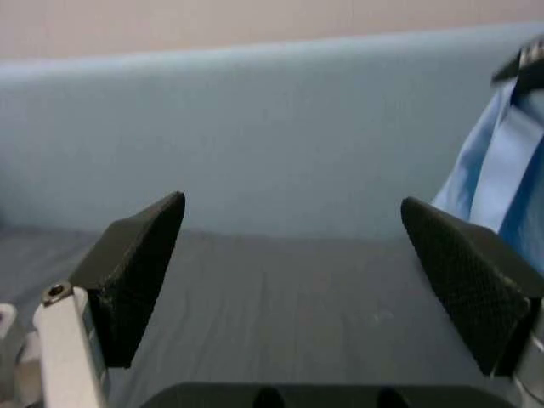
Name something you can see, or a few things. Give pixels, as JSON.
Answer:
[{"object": "garment", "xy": [501, 162]}]

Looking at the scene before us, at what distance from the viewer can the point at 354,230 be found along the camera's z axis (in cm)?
71.7
